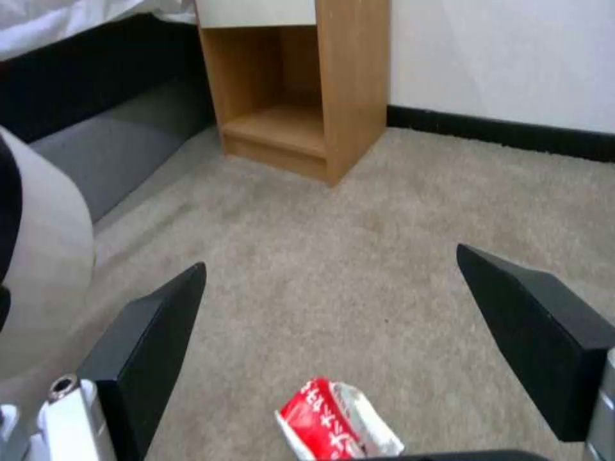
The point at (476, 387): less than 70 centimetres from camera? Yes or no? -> Yes.
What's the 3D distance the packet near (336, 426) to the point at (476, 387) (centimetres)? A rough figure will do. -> Somewhere around 18 centimetres.
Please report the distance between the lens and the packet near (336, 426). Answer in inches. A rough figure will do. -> Roughly 14 inches from the viewpoint.
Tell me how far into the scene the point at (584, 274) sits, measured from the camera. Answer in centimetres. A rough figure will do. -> It's about 49 centimetres away.
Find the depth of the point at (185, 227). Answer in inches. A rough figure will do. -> Depth: 28 inches.
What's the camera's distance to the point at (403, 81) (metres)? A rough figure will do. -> Looks like 0.88 metres.
